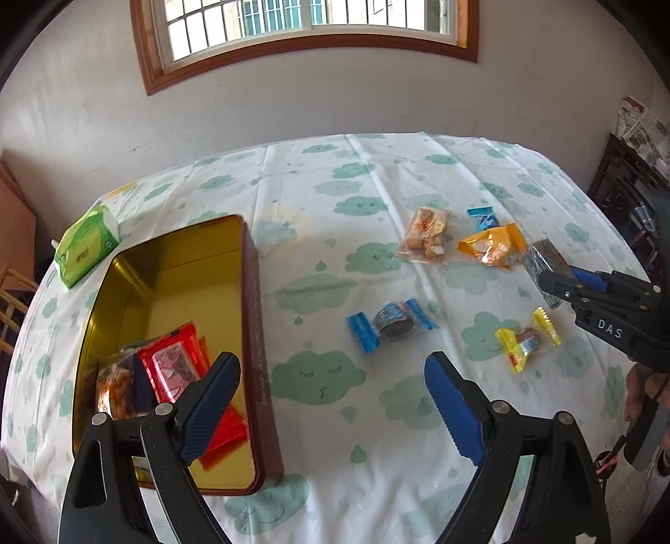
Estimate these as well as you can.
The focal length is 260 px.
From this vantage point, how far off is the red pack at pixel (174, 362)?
14.3 centimeters

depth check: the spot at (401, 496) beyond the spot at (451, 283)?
no

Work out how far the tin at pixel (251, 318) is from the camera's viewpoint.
18.1 centimeters

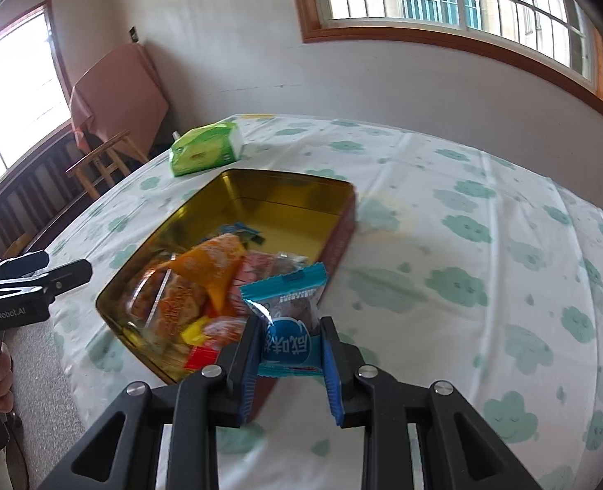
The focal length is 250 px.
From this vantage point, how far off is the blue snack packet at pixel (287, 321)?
10.7 centimeters

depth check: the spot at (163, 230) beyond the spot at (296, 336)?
yes

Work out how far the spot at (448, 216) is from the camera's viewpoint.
27.4 centimeters

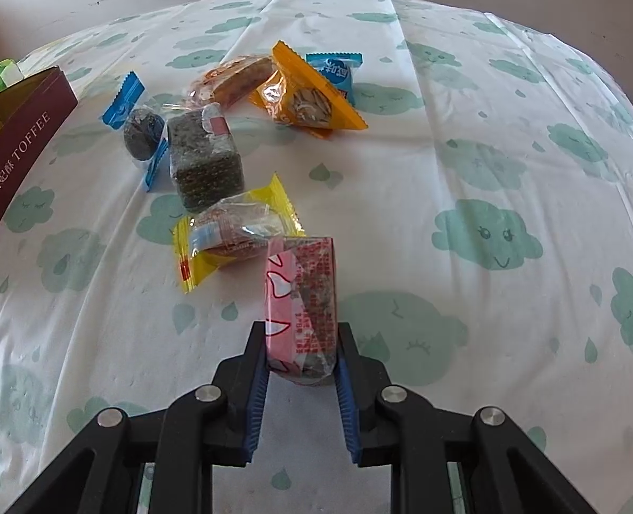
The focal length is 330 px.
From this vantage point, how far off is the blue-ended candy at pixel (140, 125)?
14.6 centimeters

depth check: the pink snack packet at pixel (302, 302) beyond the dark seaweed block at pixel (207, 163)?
no

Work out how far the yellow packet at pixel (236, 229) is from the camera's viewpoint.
13.5 centimeters

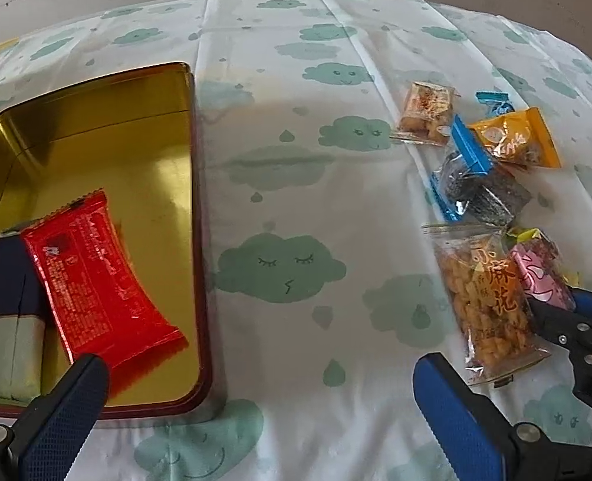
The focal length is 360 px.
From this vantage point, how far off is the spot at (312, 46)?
35.6 centimeters

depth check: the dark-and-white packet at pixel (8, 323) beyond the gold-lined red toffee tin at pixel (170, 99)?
no

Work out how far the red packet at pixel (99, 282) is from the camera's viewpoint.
17.0 centimeters

